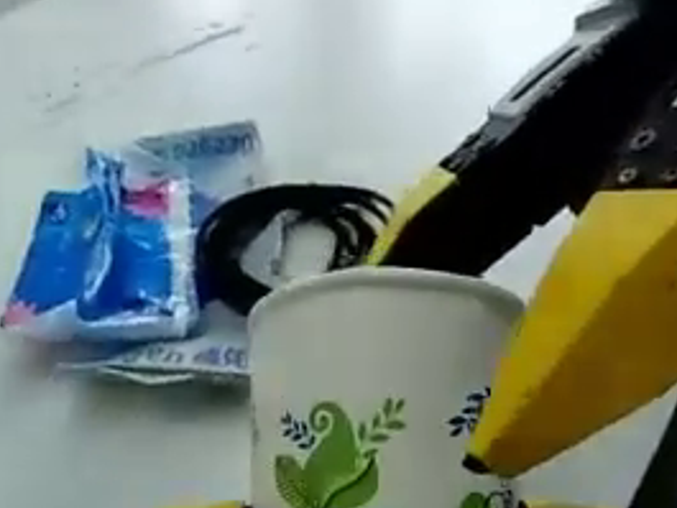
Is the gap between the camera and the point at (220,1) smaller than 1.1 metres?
Yes.
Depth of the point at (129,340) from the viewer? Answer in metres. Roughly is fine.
Approximately 0.24 metres.
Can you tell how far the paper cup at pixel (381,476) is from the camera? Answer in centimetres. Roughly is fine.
Approximately 9 centimetres.
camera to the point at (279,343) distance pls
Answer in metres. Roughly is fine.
Approximately 0.11 metres.
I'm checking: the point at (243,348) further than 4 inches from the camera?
Yes.
